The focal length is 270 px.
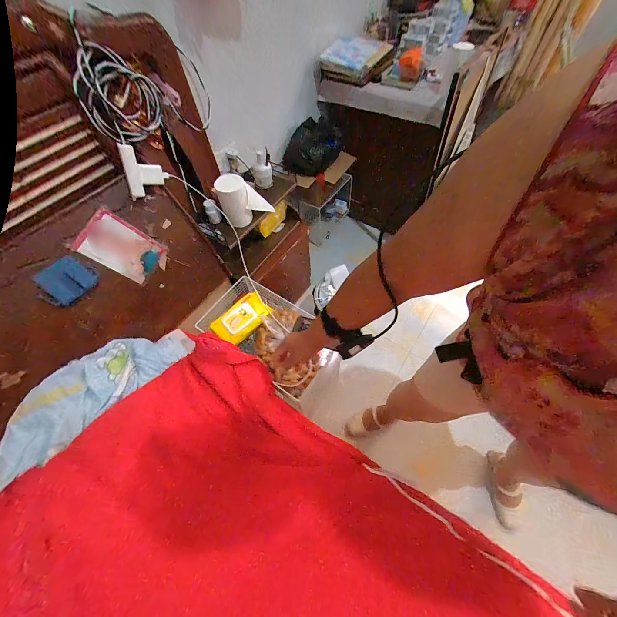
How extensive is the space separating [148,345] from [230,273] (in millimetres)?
344

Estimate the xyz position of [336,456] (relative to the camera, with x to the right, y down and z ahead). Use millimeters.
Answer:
(72, 380, 689)

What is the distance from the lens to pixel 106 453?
61.2 centimetres

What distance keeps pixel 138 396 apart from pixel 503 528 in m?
1.212

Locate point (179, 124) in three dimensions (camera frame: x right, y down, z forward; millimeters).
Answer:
(-352, -504, 735)

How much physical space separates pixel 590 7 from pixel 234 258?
85.5cm

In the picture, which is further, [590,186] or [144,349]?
[144,349]

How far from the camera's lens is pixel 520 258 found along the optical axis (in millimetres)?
196

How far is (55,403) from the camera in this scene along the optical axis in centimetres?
62.3

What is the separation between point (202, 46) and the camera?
772 mm

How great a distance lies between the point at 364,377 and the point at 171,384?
2.860 ft

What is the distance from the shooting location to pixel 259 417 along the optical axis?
691mm

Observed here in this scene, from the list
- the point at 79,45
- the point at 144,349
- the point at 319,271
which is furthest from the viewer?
the point at 319,271

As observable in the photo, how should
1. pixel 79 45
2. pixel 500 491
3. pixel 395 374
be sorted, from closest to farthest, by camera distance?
1. pixel 79 45
2. pixel 500 491
3. pixel 395 374

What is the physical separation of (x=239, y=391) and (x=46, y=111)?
762mm

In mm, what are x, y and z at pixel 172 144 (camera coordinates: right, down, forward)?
(-370, -447, 732)

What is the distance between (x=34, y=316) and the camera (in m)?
0.633

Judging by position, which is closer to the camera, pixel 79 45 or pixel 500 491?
pixel 79 45

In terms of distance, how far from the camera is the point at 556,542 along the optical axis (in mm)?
829

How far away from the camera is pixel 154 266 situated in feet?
2.541

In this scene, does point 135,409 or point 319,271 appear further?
point 319,271

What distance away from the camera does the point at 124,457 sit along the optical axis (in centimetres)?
61.3

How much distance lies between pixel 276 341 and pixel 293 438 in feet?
0.848
